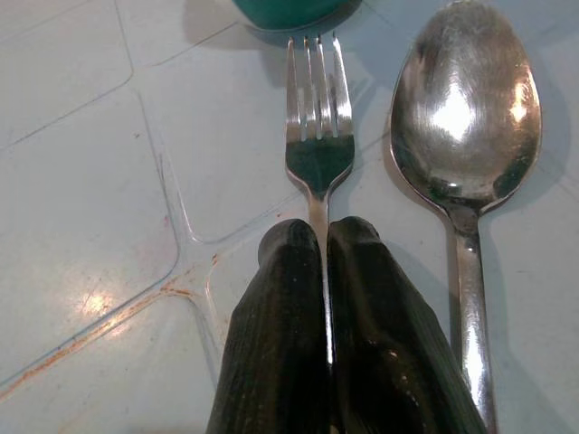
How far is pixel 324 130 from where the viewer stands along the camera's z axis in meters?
0.124

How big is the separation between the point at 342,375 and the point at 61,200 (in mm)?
124

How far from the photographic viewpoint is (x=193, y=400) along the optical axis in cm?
9.4

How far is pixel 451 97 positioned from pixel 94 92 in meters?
0.150

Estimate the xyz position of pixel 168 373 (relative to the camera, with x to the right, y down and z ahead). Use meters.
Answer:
(-0.033, 0.045, 0.099)

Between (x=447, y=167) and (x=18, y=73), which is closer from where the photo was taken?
(x=447, y=167)

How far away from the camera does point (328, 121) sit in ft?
0.413

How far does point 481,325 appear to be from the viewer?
3.43 inches

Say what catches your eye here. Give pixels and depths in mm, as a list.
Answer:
- spoon (466, 114): 105 mm

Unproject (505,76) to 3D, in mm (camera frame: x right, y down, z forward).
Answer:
(63, -39, 104)

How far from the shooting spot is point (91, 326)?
0.362ft

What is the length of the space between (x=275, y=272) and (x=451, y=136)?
0.068m

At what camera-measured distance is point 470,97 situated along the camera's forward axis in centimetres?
10.5

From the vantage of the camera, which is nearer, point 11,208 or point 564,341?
point 564,341

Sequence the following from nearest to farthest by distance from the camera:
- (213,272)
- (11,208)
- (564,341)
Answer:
(564,341) < (213,272) < (11,208)

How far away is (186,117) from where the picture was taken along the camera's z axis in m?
0.147

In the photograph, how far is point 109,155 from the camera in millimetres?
145

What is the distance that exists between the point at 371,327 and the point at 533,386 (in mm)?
50
